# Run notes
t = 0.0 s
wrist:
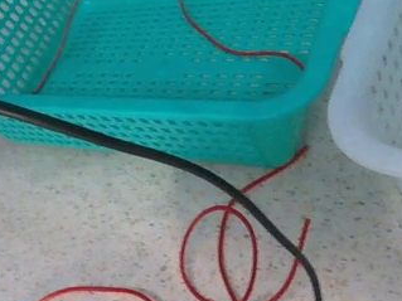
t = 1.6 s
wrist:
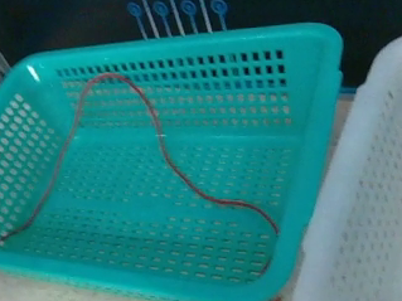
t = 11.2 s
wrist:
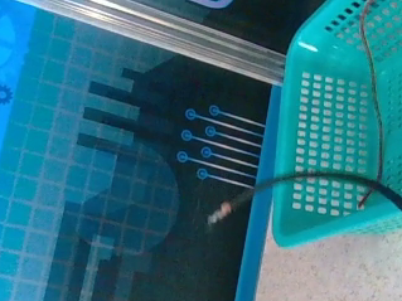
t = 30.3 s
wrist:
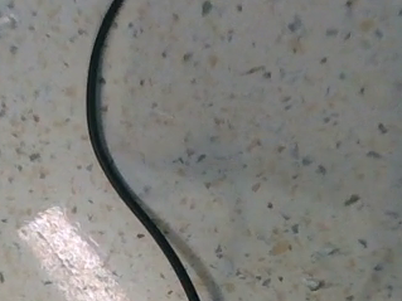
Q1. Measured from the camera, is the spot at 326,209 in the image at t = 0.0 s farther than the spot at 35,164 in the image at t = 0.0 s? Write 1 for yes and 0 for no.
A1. 0

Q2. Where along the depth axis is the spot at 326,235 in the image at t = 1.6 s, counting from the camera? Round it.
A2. About 30 centimeters from the camera.

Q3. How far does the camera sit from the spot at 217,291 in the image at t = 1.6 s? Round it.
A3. The spot at 217,291 in the image at t = 1.6 s sits about 29 centimeters away.

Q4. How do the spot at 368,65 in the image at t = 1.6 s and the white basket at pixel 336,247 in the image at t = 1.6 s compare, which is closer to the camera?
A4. Pretty sure it's the white basket at pixel 336,247 in the image at t = 1.6 s.

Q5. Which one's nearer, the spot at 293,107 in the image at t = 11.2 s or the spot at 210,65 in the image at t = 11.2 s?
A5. The spot at 293,107 in the image at t = 11.2 s is in front.

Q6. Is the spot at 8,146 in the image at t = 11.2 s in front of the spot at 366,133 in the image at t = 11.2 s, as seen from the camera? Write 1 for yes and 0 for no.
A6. 0

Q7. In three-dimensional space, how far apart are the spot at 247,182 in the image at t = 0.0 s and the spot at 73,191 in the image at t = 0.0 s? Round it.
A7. 15 centimeters or so.

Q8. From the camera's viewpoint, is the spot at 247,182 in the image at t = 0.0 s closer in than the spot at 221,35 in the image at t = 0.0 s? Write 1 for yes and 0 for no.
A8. 1

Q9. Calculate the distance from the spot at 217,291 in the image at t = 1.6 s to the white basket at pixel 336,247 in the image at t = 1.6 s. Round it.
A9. ~7 centimeters

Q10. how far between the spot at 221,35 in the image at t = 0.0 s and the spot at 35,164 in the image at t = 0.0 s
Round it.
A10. About 21 centimeters.

